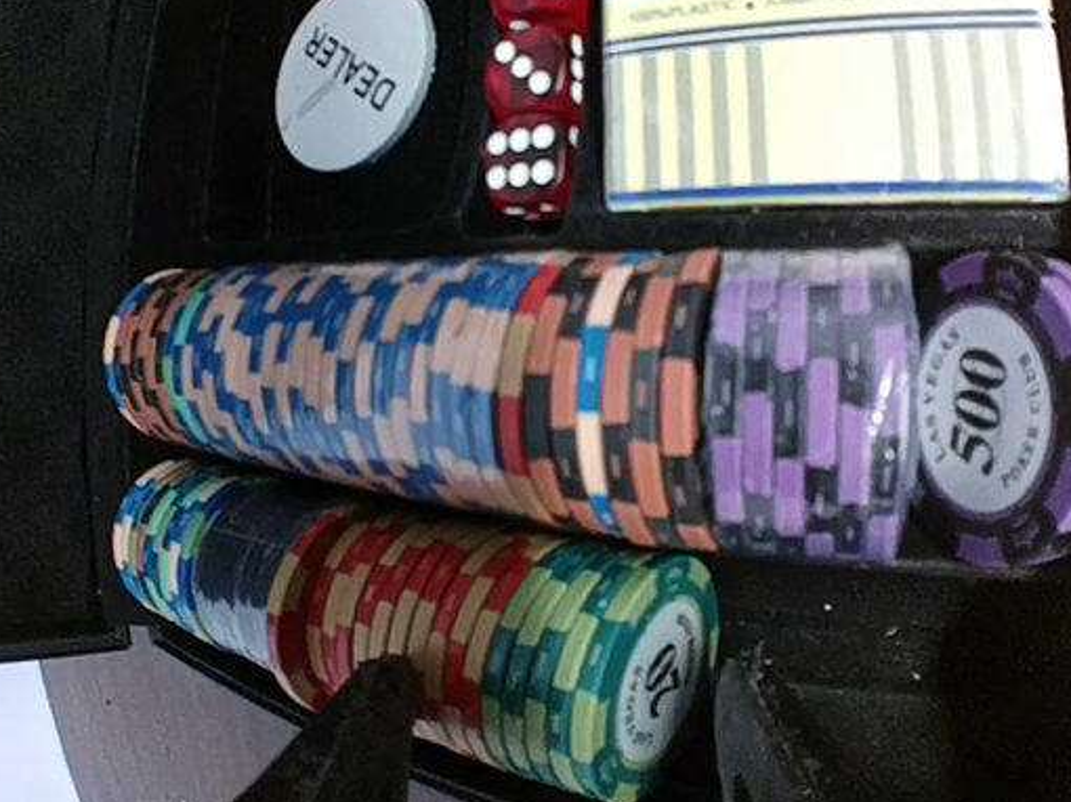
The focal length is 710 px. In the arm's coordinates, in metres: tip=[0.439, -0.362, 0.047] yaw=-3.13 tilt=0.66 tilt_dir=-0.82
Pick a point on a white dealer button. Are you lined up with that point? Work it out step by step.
White dealer button: at (358, 68)
Where the gripper would land if lowered straight down: (564, 691)
Offset right in the image ≈ -0.062 m
Offset up in the image ≈ 0.112 m
Image right, in the arm's axes = (cos(yaw), sin(yaw)) = (cos(-3.13), sin(-3.13)) = (-1.000, -0.012)
Image up, in the arm's axes = (-sin(yaw), cos(yaw)) = (0.012, -1.000)
Move = offset right × image right + offset up × image up = -0.062 × (-1.000, -0.012) + 0.112 × (0.012, -1.000) = (0.063, -0.111) m
New position = tip + move = (0.439, -0.362) + (0.063, -0.111) = (0.502, -0.473) m
Length of the move = √(0.063² + (-0.111)²) = 0.128 m
Lined up (within 0.02 m)? 0.128 ≥ 0.02, so no
